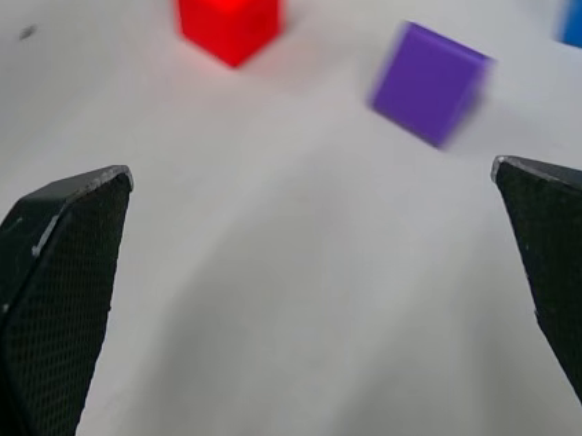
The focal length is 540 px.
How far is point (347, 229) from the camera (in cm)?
15.6
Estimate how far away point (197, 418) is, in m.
0.123
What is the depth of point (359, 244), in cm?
15.3
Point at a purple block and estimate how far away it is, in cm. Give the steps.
Pixel: (431, 84)
Opposite edges: (410, 129), (450, 40)
Apparent size = √((450 − 410)² + (129 − 40)²) = 98 px
Real size ≈ 3.1 cm
Distance = focal length × real size ÷ apparent size = 540 × 3.1 ÷ 98 = 17.1 cm
